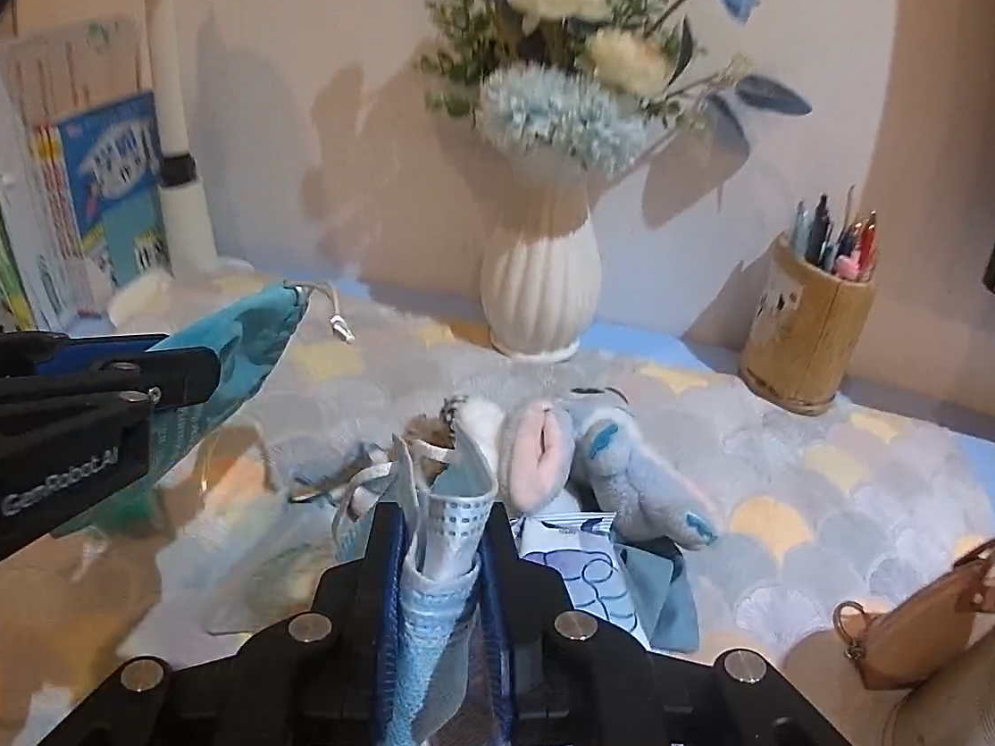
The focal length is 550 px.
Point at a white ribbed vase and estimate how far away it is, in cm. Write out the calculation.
Position in the image: (542, 255)
Endpoints: (485, 250), (600, 264)
Apparent size = sqrt((600 - 485)^2 + (264 - 250)^2) = 116 px
True size ≈ 8.5 cm
Depth = focal length * true size / apparent size = 550 * 8.5 / 116 = 40.3 cm
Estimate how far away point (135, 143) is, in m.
0.47
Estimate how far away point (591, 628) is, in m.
0.08
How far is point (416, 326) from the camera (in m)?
0.46
